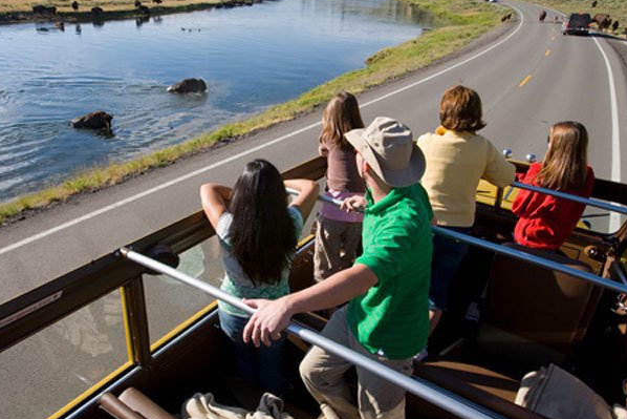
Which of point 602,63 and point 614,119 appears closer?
point 614,119

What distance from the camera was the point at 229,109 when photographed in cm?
1967

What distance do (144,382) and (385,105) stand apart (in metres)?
13.9

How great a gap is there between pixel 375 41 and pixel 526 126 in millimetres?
29844

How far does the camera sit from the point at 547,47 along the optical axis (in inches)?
1147

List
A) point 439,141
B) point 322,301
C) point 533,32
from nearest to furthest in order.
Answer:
1. point 322,301
2. point 439,141
3. point 533,32

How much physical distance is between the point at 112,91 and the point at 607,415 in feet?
74.8

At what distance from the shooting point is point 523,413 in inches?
93.8

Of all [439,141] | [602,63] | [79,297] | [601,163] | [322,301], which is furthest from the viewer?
[602,63]

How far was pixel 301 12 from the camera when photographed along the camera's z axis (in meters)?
76.7

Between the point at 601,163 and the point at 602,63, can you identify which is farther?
the point at 602,63

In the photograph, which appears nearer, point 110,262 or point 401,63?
point 110,262

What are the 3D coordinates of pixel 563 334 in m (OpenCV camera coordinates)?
(1.60, 0.80, 3.28)

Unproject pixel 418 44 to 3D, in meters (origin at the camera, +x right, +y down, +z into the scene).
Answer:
(6.93, -10.94, 32.57)

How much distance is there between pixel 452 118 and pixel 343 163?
0.95 metres

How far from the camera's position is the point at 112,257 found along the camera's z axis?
2275 millimetres

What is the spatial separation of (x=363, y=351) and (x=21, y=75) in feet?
89.0

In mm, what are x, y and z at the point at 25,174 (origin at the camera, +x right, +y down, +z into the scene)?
(-7570, -909, 12216)

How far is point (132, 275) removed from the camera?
239 centimetres

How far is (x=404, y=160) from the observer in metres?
2.12

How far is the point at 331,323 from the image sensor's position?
263 cm

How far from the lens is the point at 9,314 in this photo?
187cm

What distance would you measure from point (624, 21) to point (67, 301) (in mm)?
54031
